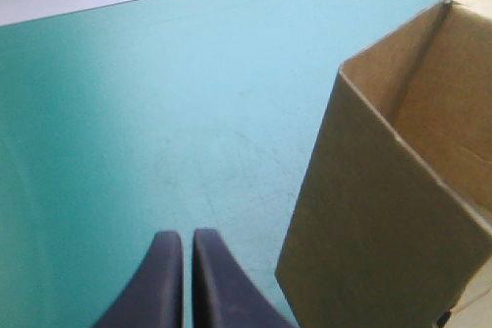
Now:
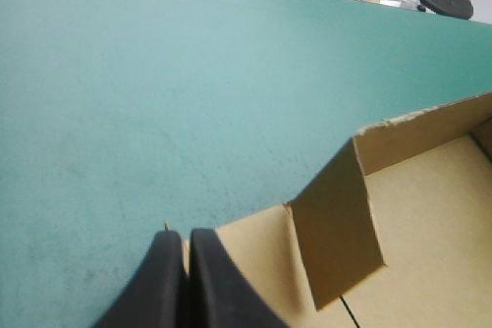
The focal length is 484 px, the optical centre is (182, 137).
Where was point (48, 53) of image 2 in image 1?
[134, 92]
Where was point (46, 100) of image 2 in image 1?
[138, 131]
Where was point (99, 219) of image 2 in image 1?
[193, 216]
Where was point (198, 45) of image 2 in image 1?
[260, 45]
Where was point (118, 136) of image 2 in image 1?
[199, 145]
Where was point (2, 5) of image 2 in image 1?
[95, 64]
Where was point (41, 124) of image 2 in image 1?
[138, 150]
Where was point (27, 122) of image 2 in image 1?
[127, 151]
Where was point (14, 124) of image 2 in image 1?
[118, 155]
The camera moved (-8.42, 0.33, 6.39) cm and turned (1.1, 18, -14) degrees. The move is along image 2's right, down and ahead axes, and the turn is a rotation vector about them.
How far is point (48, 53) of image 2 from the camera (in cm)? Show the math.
Same point in image 1: (134, 92)
Lens distortion: small
Without the rotation = (134, 92) rotated by (-1.1, -18, 14) degrees = (-15, 67)
Parallax in x = -15 - 48 = -63 px
Pixels from centre = -15 - 182 = -197 px
Depth = (focal length * move right - pixels from centre * move ahead) / parallax = (484 * (-8.42) - (-197) * 6.39) / (-63) = (-4075.28 - (-1258.83)) / (-63) = -2816.45 / (-63) = 44.7 cm
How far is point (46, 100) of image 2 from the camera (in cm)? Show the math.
Same point in image 1: (138, 131)
Lens distortion: small
Without the rotation = (138, 131) rotated by (-1.1, -18, 14) degrees = (-22, 109)
Parallax in x = -22 - 46 = -68 px
Pixels from centre = -22 - 182 = -204 px
Depth = (focal length * move right - pixels from centre * move ahead) / parallax = (484 * (-8.42) - (-204) * 6.39) / (-68) = (-4075.28 - (-1303.56)) / (-68) = -2771.72 / (-68) = 40.8 cm
